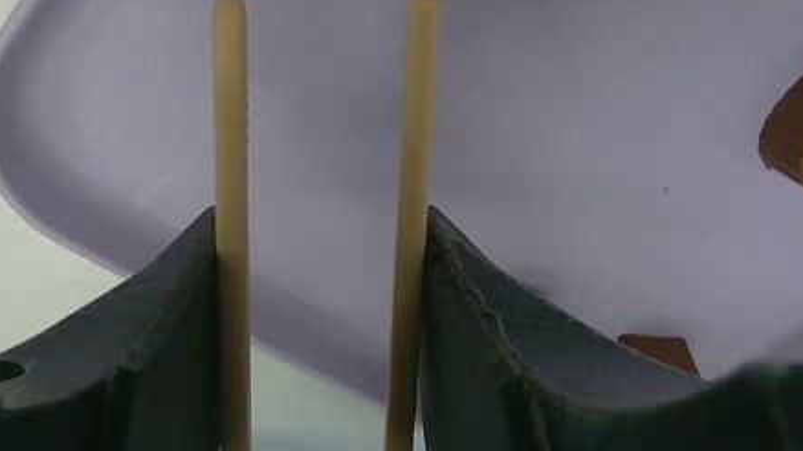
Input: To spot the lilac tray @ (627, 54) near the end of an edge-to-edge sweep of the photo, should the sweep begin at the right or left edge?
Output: Left
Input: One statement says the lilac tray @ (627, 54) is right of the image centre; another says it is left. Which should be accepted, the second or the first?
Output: The first
